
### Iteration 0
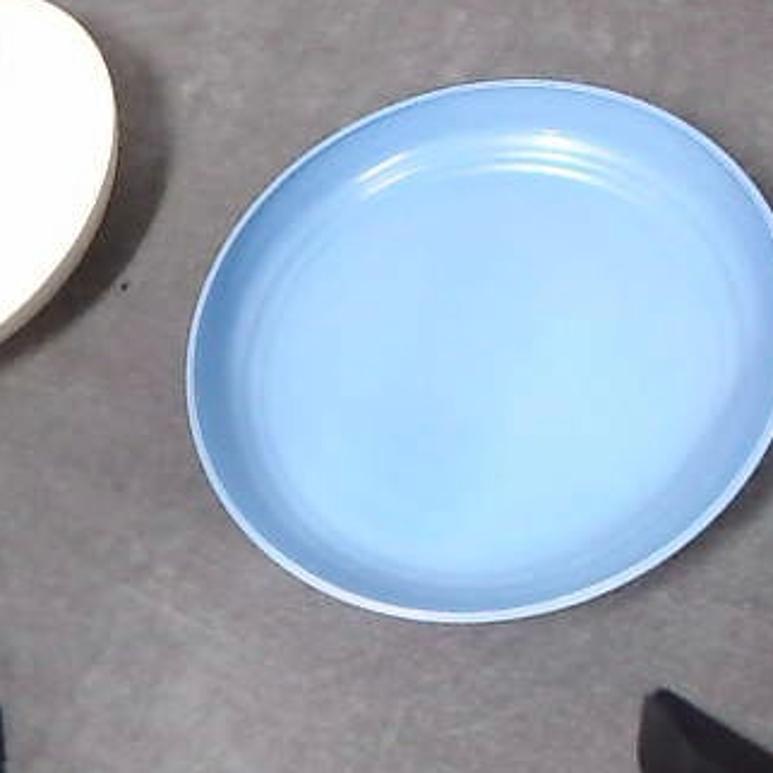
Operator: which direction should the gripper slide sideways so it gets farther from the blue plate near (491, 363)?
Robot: left

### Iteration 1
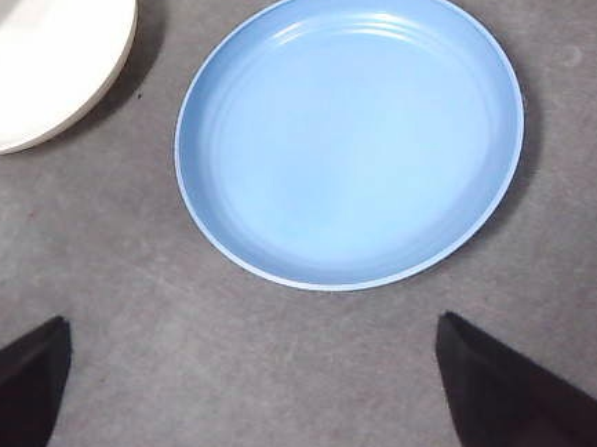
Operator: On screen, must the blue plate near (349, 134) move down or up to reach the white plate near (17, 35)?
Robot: up
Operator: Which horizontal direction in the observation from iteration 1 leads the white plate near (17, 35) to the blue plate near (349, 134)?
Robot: right
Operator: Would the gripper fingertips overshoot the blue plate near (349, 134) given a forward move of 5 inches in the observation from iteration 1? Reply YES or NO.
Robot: NO
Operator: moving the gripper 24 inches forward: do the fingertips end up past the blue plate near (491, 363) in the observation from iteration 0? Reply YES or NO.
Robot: YES
